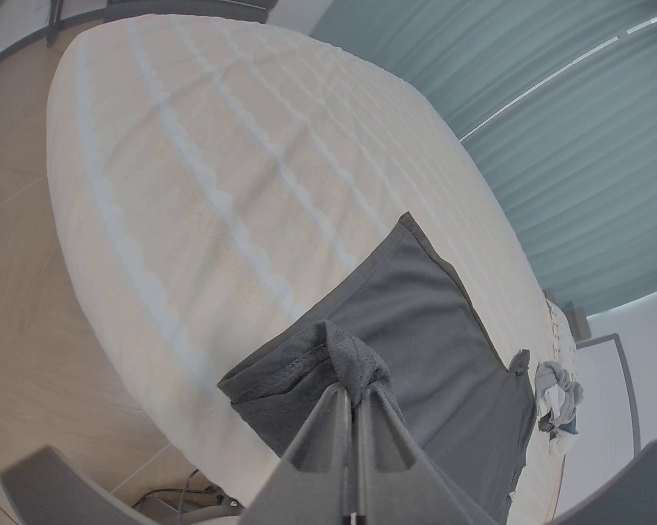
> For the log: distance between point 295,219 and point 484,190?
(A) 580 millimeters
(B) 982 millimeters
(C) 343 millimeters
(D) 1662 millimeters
B
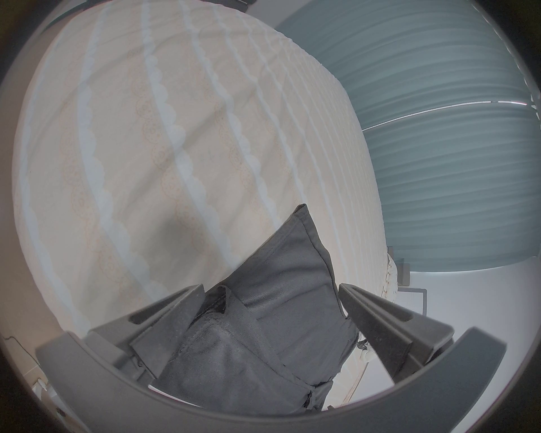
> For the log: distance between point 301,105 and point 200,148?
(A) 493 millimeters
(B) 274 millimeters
B
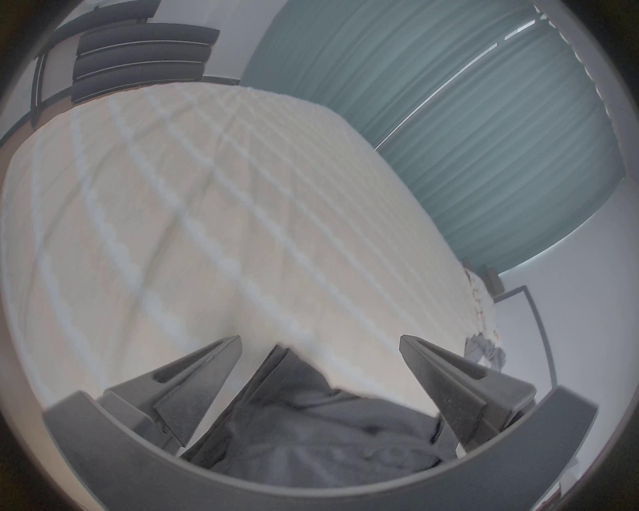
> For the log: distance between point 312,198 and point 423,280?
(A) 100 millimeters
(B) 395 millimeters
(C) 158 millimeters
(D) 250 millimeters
B
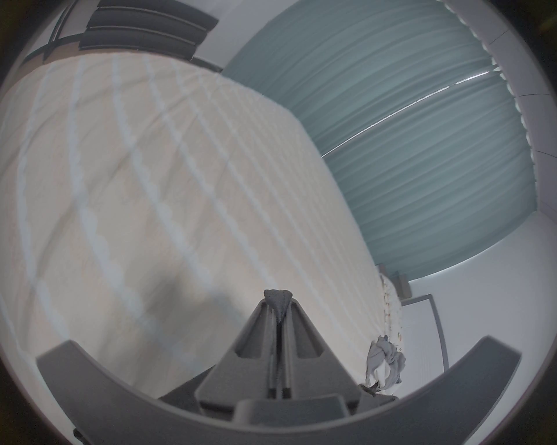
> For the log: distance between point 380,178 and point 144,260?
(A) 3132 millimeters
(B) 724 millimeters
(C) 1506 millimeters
C
